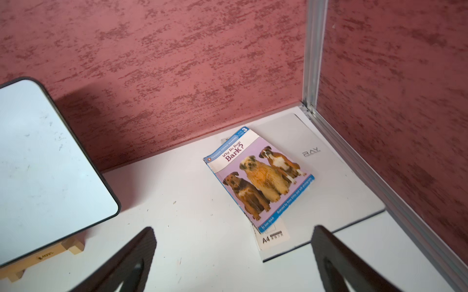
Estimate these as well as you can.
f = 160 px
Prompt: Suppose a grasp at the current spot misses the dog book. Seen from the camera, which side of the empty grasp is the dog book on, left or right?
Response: right

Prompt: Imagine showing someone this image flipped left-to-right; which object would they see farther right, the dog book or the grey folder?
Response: the dog book

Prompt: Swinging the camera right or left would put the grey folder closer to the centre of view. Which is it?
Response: right

